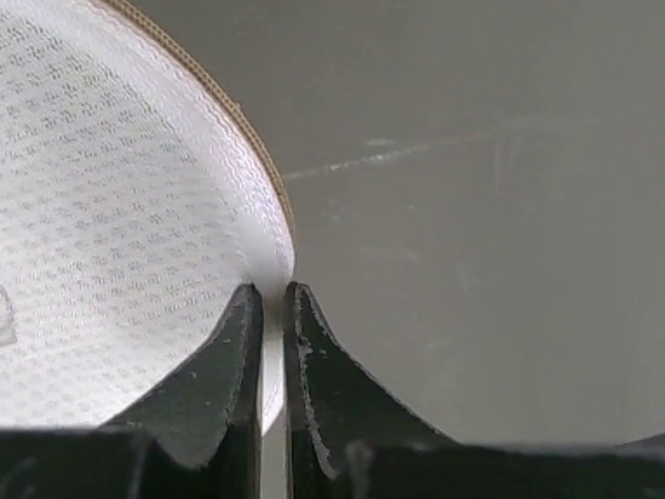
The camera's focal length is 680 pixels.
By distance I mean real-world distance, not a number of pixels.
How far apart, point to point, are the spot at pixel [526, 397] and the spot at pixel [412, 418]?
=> 28.7 centimetres
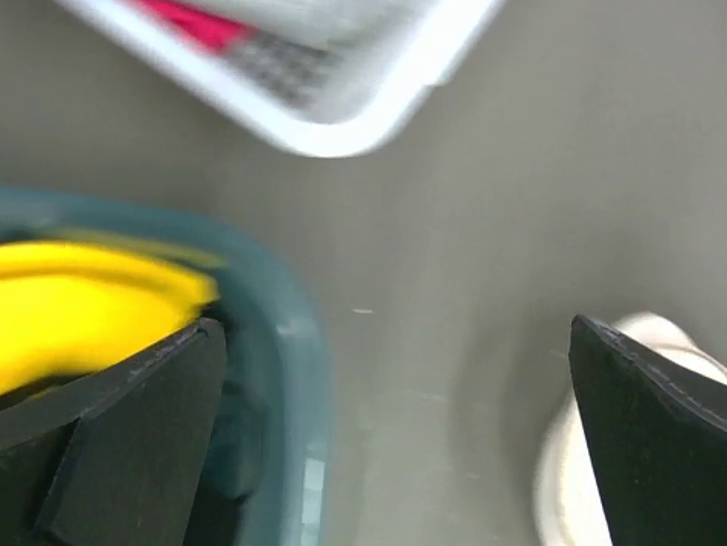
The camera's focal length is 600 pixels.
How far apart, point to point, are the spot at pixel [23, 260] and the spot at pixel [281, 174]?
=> 14.0 centimetres
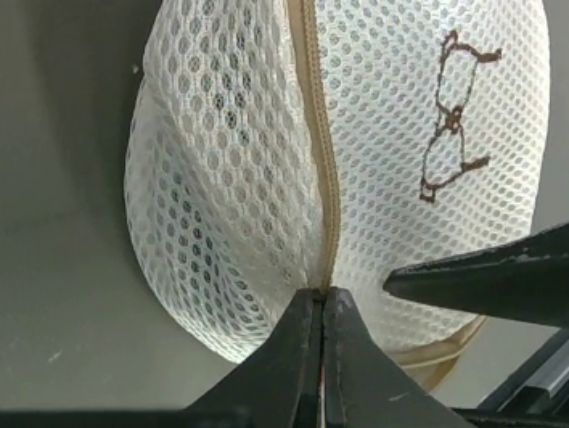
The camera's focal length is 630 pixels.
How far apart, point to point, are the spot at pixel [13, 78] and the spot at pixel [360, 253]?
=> 11.1 centimetres
